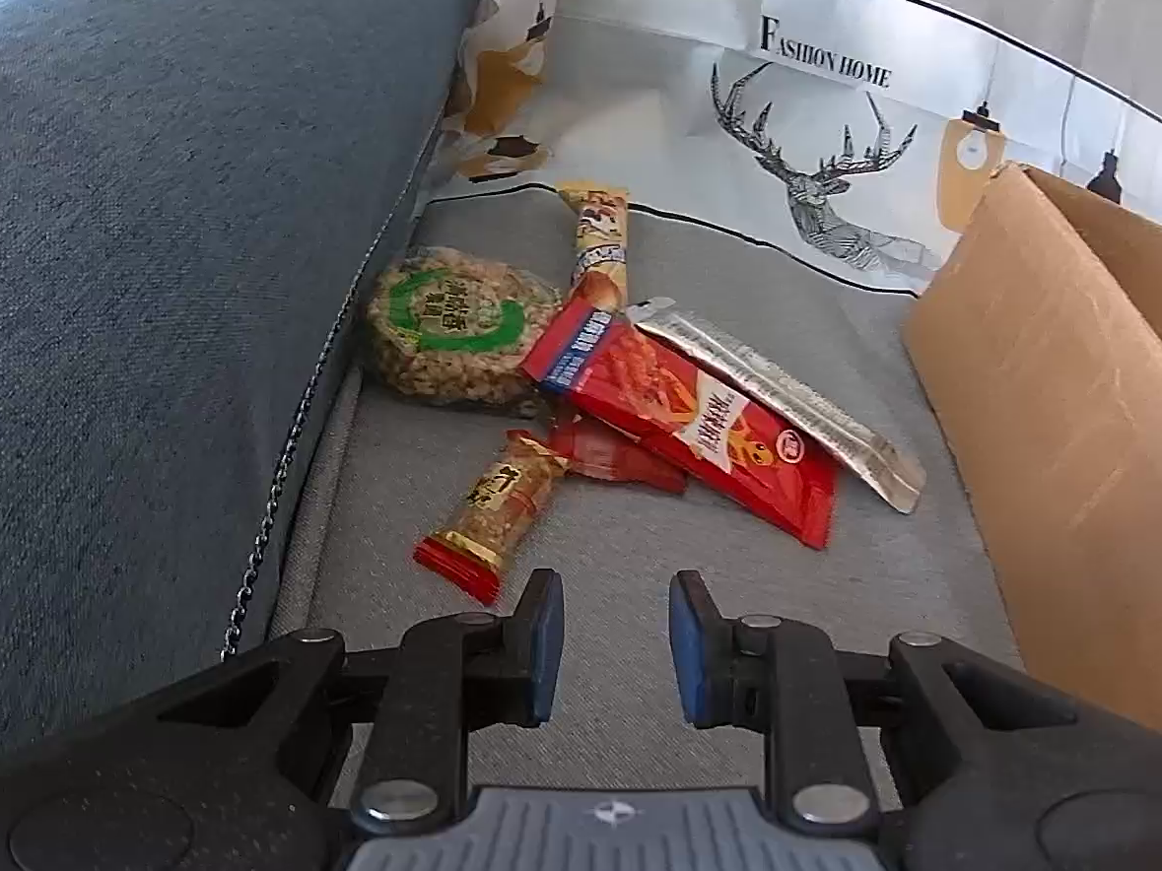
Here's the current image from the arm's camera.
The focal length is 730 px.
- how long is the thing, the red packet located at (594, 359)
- approximately 5.7 inches
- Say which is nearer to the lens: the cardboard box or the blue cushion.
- the blue cushion
